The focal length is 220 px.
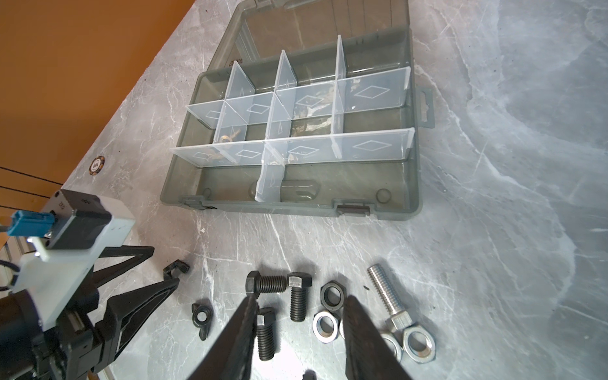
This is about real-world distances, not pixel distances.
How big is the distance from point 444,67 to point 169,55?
21.20 inches

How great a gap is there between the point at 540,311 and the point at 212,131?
0.413 meters

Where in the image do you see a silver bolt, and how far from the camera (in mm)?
[387,299], 193 mm

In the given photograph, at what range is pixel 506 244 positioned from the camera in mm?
191

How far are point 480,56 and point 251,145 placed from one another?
0.907ft

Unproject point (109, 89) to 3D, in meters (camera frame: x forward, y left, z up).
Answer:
(0.496, 0.462, 0.225)

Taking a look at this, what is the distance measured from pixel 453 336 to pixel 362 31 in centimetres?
35.5

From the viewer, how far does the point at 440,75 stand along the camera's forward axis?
0.255 meters

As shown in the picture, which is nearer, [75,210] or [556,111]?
[75,210]

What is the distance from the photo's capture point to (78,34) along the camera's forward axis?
42.5 cm

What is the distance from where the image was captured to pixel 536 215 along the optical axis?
0.627 feet

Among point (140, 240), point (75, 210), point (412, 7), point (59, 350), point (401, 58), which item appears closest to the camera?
point (75, 210)

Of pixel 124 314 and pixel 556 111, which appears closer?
pixel 124 314

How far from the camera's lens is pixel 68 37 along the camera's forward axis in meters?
0.416

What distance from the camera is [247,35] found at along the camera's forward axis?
400 mm

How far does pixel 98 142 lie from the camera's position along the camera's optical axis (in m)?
0.461

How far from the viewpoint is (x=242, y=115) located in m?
0.304

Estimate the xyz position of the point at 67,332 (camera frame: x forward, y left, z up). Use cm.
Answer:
(16.7, 18.3, -10.3)

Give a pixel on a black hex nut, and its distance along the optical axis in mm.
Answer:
(332,296), 221 mm
